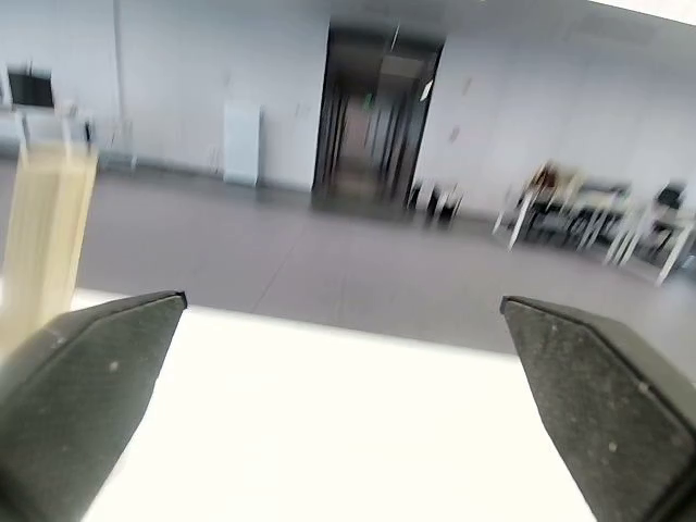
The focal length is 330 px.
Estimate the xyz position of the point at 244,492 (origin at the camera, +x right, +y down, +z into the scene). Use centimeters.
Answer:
(-7.7, 15.8, 24.7)

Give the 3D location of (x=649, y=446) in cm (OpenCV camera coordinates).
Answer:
(4.7, 2.6, 5.1)

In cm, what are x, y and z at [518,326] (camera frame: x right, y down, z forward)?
(4.6, 1.3, 8.8)

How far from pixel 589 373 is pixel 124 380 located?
0.310ft

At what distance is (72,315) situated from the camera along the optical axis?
0.06 meters

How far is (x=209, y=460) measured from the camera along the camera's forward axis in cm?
26.6

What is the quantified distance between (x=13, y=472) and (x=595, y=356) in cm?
9.6

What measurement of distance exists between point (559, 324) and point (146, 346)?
0.311 ft

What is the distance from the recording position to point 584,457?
6.4 cm

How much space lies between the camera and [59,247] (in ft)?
0.60

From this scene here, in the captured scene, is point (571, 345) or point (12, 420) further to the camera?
point (571, 345)

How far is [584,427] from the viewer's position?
0.07 metres

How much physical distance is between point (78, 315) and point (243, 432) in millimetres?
269

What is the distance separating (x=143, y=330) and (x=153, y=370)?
12 millimetres

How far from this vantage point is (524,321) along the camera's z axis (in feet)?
0.28

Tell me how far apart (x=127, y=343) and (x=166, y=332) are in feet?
0.05

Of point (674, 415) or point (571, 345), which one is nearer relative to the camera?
point (674, 415)

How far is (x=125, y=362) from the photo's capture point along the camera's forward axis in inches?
2.77

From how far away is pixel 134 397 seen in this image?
0.07m

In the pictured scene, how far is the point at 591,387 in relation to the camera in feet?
0.21
